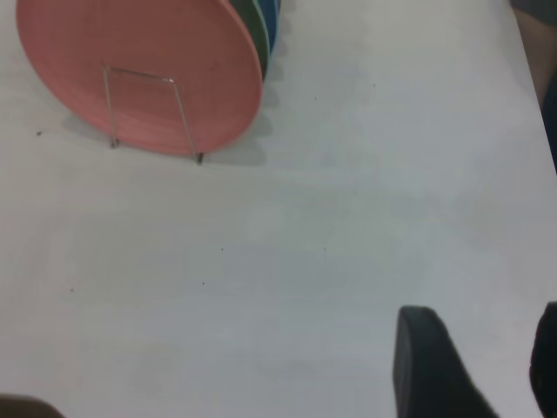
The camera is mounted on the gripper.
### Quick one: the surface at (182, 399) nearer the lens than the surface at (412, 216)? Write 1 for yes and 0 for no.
1

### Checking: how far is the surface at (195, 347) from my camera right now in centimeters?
About 42.0 cm

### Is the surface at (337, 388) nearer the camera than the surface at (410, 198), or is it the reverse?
The surface at (337, 388)

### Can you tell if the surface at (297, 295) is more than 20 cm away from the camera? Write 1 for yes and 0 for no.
1

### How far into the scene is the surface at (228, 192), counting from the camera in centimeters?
About 49.8 cm

